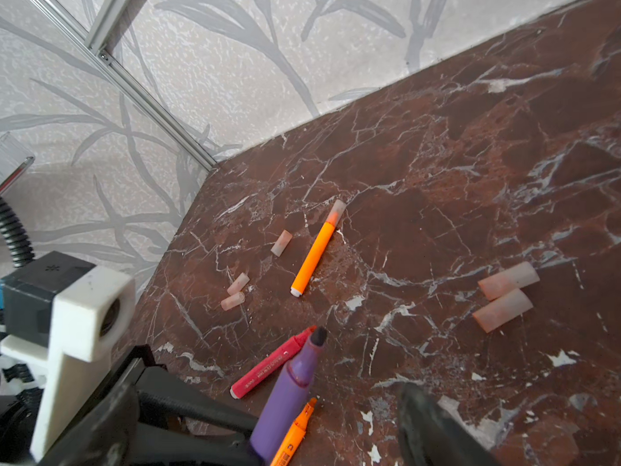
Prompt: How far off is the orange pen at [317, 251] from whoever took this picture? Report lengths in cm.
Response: Roughly 38.9 centimeters

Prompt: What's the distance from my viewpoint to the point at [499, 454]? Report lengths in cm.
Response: Roughly 21.5 centimeters

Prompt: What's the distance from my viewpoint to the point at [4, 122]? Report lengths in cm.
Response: Roughly 51.1 centimeters

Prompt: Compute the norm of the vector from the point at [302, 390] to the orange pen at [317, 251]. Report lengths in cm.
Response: Roughly 25.5 centimeters

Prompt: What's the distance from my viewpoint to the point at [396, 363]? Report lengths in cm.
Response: Roughly 27.7 centimeters

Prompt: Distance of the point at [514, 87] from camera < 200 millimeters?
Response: No

